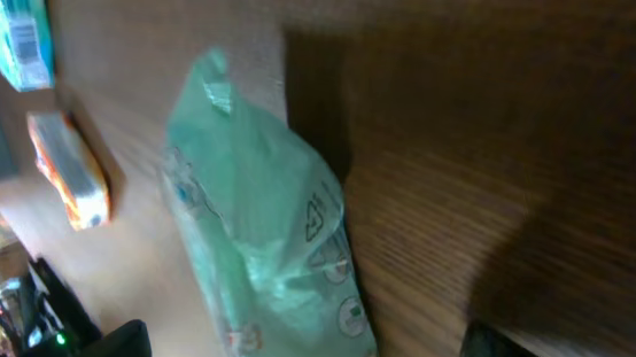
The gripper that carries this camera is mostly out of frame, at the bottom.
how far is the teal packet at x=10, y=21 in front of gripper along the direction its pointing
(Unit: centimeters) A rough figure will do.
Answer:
17 centimeters
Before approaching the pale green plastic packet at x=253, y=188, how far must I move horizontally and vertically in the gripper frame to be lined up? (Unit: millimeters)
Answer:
12 millimeters to the left, then 35 millimeters up
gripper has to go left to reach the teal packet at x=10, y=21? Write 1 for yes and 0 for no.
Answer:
1
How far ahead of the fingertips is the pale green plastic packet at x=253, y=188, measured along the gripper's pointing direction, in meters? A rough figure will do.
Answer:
0.02 meters
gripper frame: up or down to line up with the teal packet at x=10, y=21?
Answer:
up
